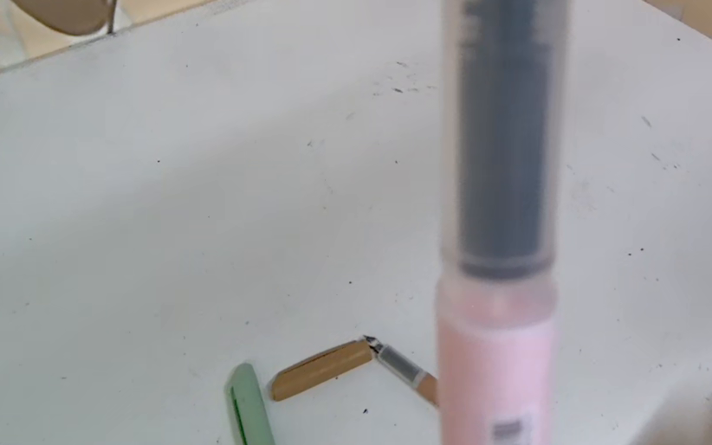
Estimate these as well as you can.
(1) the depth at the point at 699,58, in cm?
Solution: about 53.1 cm
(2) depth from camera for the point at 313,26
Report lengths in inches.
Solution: about 23.4 in
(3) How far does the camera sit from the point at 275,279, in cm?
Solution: about 40.8 cm
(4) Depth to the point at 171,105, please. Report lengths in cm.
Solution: about 52.8 cm
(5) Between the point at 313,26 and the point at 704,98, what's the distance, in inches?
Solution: about 15.3 in
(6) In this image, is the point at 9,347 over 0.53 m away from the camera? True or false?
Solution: false
